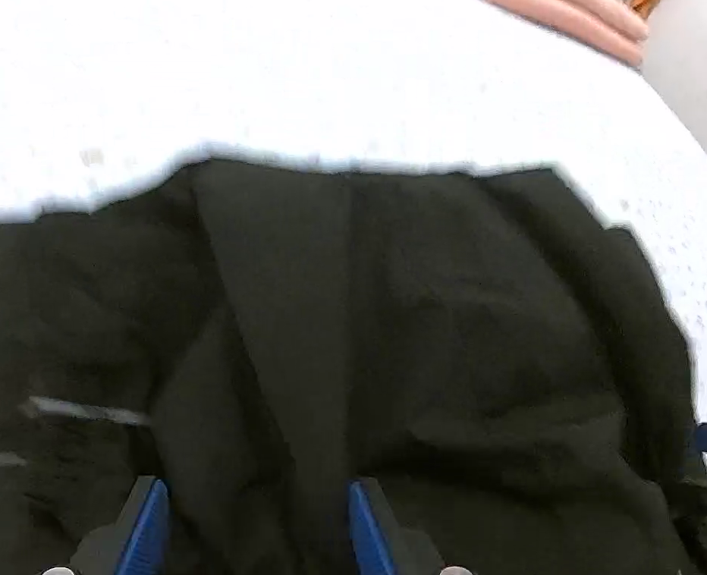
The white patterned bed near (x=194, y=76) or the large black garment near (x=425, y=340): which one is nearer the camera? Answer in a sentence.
For the white patterned bed near (x=194, y=76) versus the large black garment near (x=425, y=340), closer to the camera is the large black garment.
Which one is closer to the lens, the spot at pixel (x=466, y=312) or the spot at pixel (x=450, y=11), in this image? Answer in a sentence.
Of the spot at pixel (x=466, y=312) and the spot at pixel (x=450, y=11), nearest the camera position is the spot at pixel (x=466, y=312).
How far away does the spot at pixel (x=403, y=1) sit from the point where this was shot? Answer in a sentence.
The distance from the camera to the spot at pixel (x=403, y=1) is 0.731 meters.
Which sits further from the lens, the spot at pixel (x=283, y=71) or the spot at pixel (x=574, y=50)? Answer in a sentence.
Of the spot at pixel (x=574, y=50) and the spot at pixel (x=283, y=71), the one farther from the camera is the spot at pixel (x=574, y=50).
